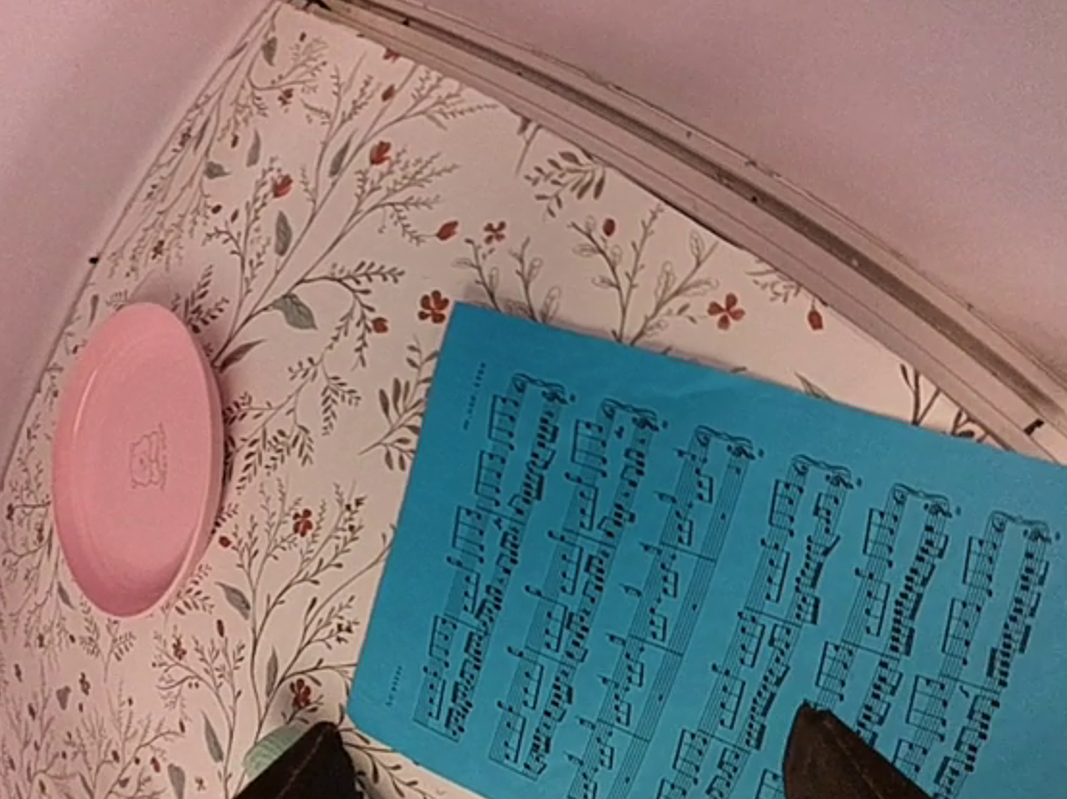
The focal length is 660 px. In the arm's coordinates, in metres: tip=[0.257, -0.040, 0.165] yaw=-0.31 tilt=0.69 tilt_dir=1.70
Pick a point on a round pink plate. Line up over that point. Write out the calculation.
Round pink plate: at (139, 432)
Going straight down, the gripper lands at: (709, 618)
Gap right in the picture ≈ -0.348 m
Gap up in the picture ≈ 0.097 m
Picture right, in the arm's axes = (cos(yaw), sin(yaw)) = (cos(-0.31), sin(-0.31)) = (0.952, -0.305)
Picture up, in the arm's axes = (-sin(yaw), cos(yaw)) = (0.305, 0.952)
Move = gap right · picture right + gap up · picture up = -0.348 · (0.952, -0.305) + 0.097 · (0.305, 0.952) = (-0.302, 0.198) m
Target = tip + move = (0.257, -0.040) + (-0.302, 0.198) = (-0.045, 0.158) m
Length of the move = √((-0.302)² + 0.198²) = 0.361 m
Lined up to begin with (within 0.02 m)? 0.361 ≥ 0.02, so no
